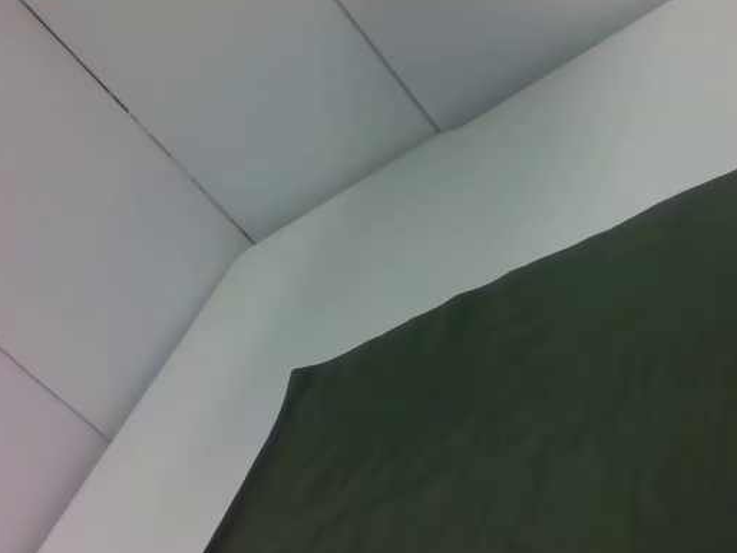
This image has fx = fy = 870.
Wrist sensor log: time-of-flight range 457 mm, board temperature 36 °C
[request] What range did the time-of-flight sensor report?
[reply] 457 mm
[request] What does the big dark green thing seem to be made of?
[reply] It looks like it is made of fabric.
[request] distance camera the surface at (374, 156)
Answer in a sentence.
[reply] The distance from the camera to the surface at (374, 156) is 1.065m.
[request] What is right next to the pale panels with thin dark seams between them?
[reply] A plain, smooth whitish surface is right next to the panels.
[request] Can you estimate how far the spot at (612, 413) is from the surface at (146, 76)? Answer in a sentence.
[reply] A string stretched from the surface at (146, 76) to the spot at (612, 413) would measure 0.832m.
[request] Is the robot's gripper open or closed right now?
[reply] Can't tell, no gripper is visible
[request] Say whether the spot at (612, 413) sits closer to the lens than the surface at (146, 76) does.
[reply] Yes.
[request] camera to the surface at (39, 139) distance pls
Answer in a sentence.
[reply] In this image, the depth of the surface at (39, 139) is roughly 1.069m.
